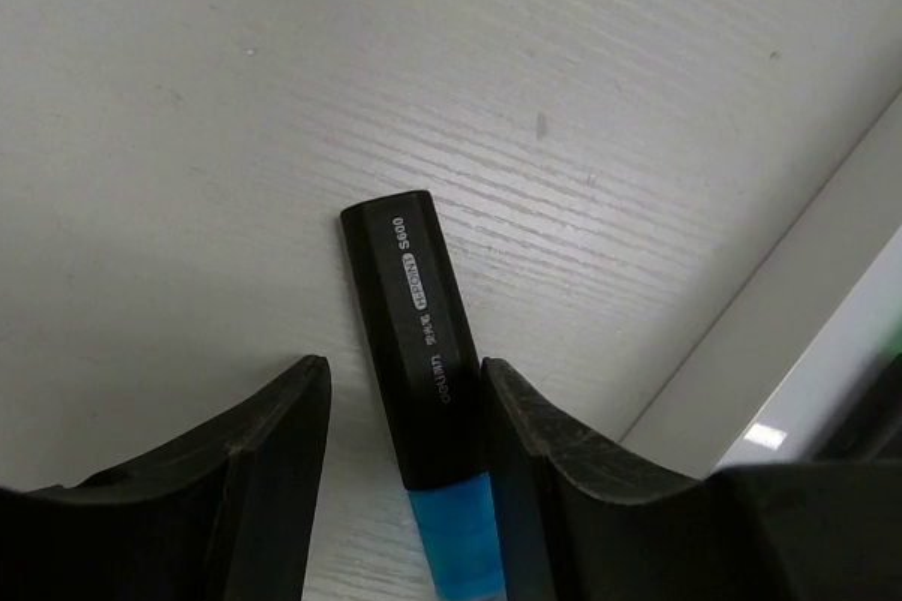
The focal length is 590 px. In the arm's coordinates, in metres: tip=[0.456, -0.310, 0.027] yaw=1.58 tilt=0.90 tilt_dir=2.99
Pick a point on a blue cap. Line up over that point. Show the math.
Blue cap: pixel (457, 540)
Where the gripper would land: (403, 369)
Gap right in the picture ≈ 0.012 m
Gap up in the picture ≈ -0.042 m
Picture right, in the arm's axes = (cos(yaw), sin(yaw)) = (cos(1.58), sin(1.58)) = (-0.009, 1.000)
Picture up, in the arm's axes = (-sin(yaw), cos(yaw)) = (-1.000, -0.009)
Move = gap right * picture right + gap up * picture up = 0.012 * (-0.009, 1.000) + (-0.042) * (-1.000, -0.009) = (0.042, 0.012) m
Goal = tip + move = (0.456, -0.310) + (0.042, 0.012) = (0.498, -0.298) m
Distance to move = sqrt(0.042^2 + 0.012^2) = 0.044 m
Lined up before moving (within 0.02 m)? 0.044 >= 0.02, so no
